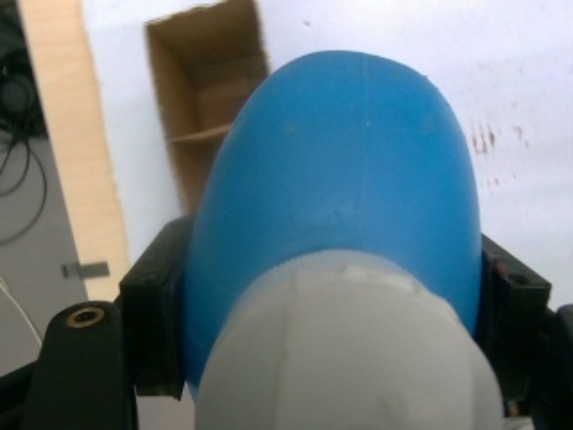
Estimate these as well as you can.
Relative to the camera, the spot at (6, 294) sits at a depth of 122.4 centimeters.
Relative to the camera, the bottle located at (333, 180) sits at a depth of 7.3 centimeters.
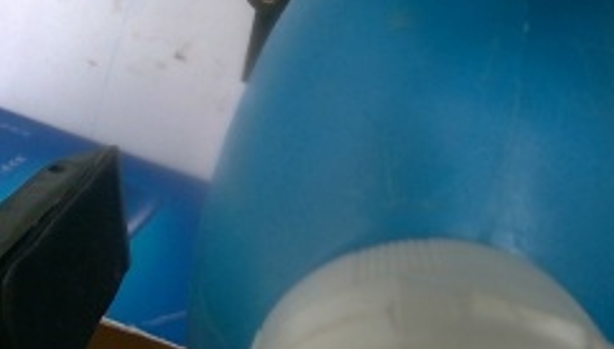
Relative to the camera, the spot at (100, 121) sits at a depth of 36.6 centimeters.
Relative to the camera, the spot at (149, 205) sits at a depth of 32.0 centimeters.
